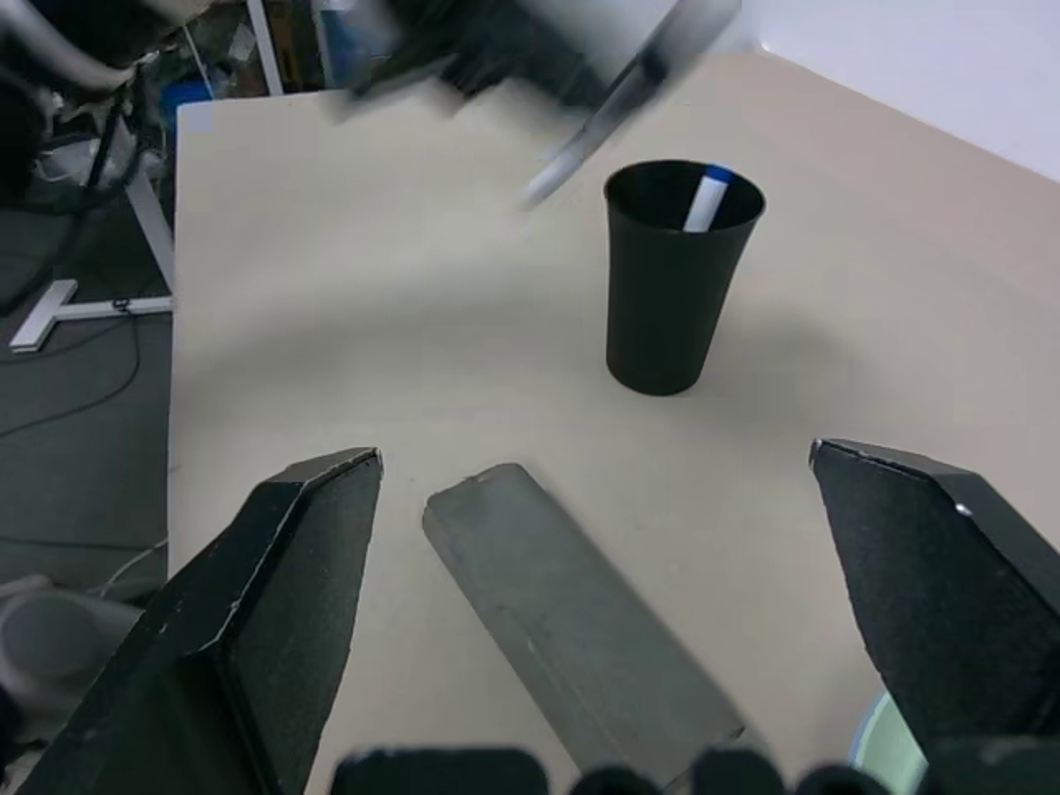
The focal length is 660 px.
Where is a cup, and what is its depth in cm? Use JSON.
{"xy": [668, 289], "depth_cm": 33.1}
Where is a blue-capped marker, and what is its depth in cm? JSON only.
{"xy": [709, 197], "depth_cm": 33.0}
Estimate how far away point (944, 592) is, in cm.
7.2
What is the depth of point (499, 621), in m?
0.26
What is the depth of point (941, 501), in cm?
7.3
